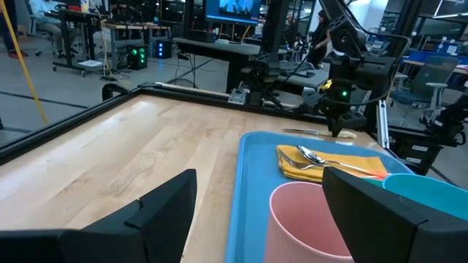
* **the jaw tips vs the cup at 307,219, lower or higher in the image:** higher
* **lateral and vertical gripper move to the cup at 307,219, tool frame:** right: 2 in and down: 4 in
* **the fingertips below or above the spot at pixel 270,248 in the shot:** above
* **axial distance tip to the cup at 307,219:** 3 in
